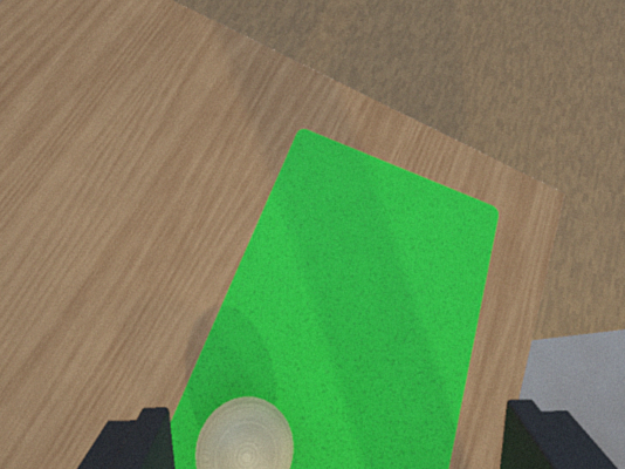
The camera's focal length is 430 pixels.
Aim at the ball seen at [244, 449] image vertical direction = Down.
claw tip to the point at [425, 169] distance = 0.388 m.
forward reach from the gripper tips to the ball seen at [244, 449] = 0.159 m.
gripper lateral delta to the ball seen at [244, 449] = 0.047 m to the left.
L/R of the point at [126, 378] w.r.t. gripper = Left.
